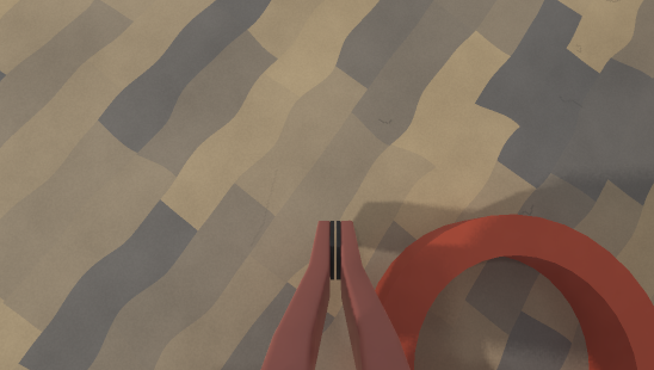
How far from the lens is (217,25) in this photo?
170 mm

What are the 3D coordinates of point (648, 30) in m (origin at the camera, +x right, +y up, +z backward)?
(0.158, 0.076, -0.179)

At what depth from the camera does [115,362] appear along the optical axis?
14.8 cm

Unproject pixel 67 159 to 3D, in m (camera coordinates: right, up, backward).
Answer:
(-0.104, 0.011, -0.158)

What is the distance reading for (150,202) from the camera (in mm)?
157

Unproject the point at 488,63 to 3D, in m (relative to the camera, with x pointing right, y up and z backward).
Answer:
(0.075, 0.057, -0.173)

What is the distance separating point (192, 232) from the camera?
15.6 cm

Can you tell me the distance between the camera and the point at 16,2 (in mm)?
168

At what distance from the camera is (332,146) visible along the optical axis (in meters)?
0.164

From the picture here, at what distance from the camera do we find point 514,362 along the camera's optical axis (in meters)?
0.153

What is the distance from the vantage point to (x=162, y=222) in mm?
156

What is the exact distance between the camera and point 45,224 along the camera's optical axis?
0.154 metres
